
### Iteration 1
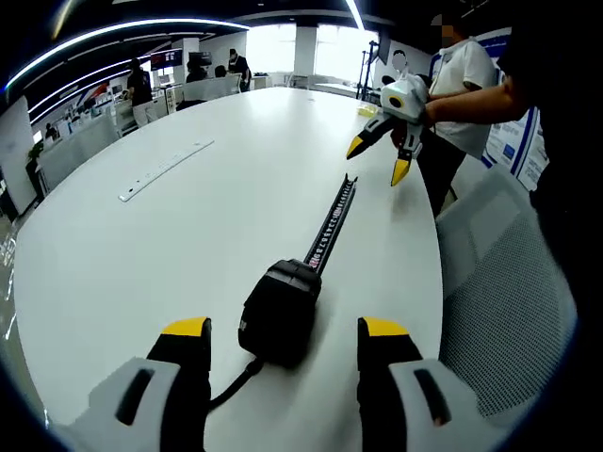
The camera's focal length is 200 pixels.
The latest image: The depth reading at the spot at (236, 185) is 34.4 cm.
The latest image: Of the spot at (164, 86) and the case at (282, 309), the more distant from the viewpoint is the spot at (164, 86).

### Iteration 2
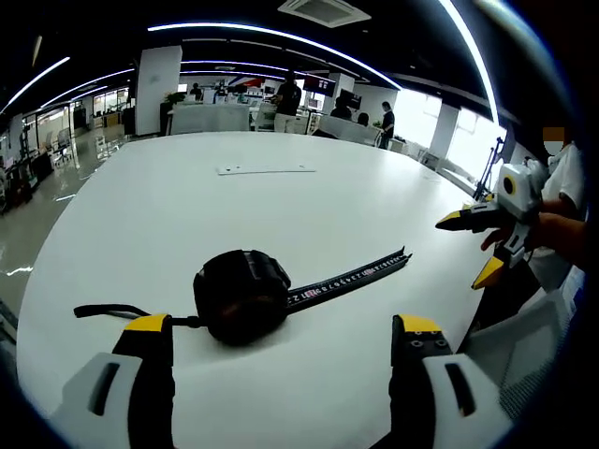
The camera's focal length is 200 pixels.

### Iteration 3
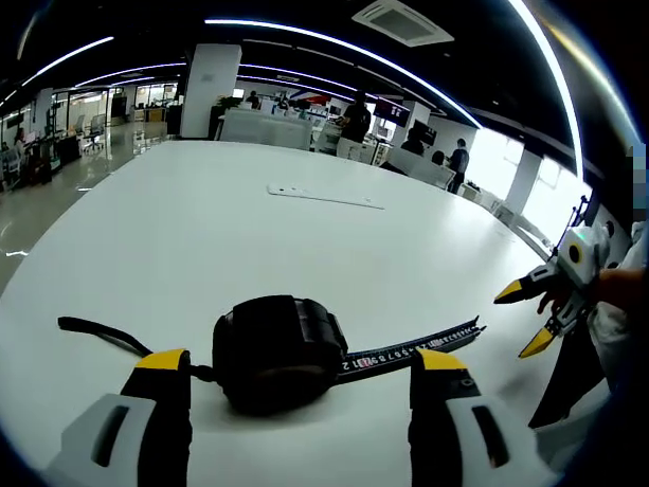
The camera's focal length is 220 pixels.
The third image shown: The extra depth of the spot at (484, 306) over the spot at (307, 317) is 19.6 cm.

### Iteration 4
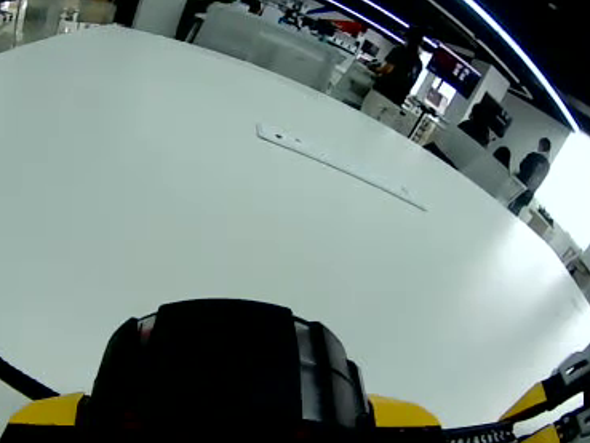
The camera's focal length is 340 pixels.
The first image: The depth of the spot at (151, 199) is 30.8 cm.

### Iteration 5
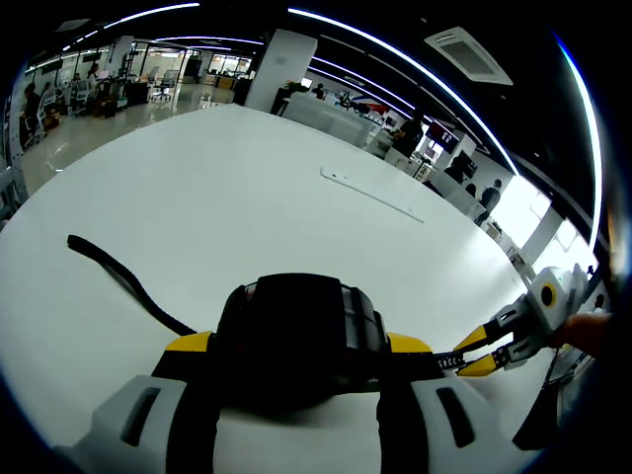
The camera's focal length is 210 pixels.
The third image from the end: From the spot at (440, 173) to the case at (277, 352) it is 209.2 cm.
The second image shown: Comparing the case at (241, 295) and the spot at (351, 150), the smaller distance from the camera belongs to the case at (241, 295).
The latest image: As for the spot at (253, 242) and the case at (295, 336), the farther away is the spot at (253, 242).
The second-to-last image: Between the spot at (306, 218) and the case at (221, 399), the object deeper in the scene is the spot at (306, 218).
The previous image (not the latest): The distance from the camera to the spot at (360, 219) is 37.2 cm.
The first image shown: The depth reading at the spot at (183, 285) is 20.4 cm.
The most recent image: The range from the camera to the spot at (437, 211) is 67.3 cm.
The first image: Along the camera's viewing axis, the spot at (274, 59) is 393.3 cm out.
